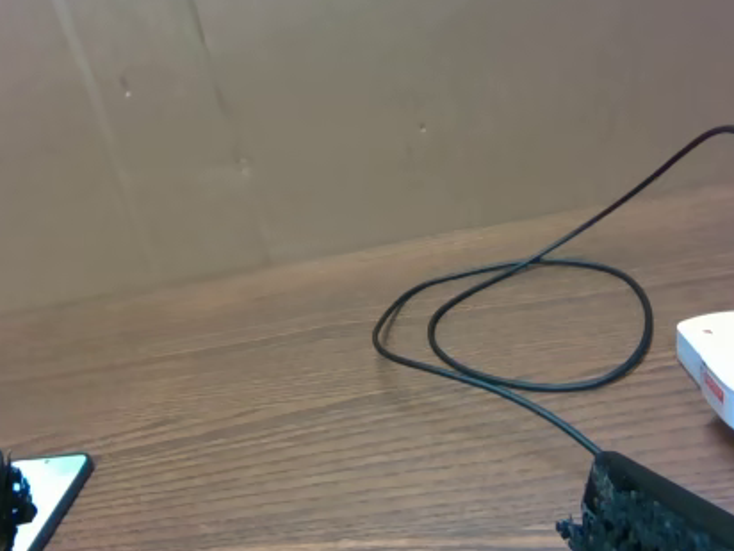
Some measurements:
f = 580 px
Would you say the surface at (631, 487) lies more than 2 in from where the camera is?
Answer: Yep.
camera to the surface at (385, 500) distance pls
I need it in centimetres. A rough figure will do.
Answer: 33 cm.
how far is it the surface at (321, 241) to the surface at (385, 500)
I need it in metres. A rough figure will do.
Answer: 0.36 m.
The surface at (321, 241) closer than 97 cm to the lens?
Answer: Yep.
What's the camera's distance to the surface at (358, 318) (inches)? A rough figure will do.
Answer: 20 in.
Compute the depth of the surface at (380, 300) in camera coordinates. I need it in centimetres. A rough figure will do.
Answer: 53 cm.
